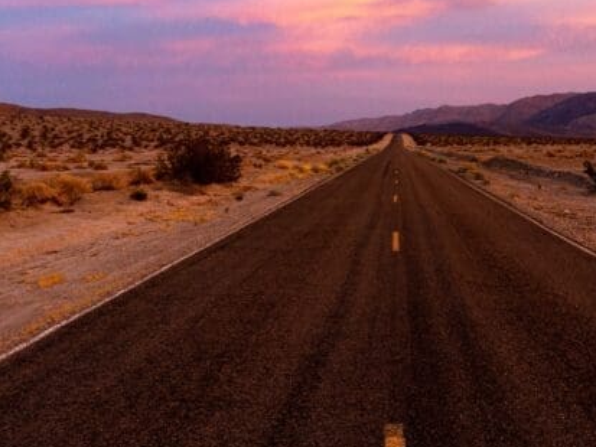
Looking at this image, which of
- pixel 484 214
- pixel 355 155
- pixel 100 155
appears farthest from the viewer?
pixel 355 155

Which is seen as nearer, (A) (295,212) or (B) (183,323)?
(B) (183,323)

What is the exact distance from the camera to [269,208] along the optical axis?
22.3 meters

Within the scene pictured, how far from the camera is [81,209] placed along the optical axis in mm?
22831

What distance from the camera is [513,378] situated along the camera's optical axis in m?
6.44

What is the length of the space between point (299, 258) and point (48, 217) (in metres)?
10.8

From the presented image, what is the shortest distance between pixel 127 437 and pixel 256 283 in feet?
17.7

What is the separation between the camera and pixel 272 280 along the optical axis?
11.1m

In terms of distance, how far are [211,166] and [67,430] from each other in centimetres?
2641

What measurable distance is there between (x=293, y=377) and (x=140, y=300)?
4.01 m

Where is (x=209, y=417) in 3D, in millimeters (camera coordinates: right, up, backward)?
(-650, -1500, -5893)

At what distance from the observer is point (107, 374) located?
709cm

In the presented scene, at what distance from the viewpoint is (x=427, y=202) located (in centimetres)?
2338

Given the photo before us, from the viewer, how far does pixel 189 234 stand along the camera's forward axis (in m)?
17.6

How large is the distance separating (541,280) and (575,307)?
5.80 feet

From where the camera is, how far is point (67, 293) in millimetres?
11163

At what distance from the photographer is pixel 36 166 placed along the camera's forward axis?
37.9 m

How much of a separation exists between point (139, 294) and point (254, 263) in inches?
103

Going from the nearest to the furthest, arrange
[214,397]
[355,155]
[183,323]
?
[214,397] < [183,323] < [355,155]

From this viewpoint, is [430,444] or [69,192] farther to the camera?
[69,192]

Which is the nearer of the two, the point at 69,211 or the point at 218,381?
the point at 218,381

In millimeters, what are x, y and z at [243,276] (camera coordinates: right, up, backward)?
(-804, -794, -11516)

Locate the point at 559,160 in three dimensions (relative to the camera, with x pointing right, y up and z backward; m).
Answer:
(23.90, 5.66, -61.22)
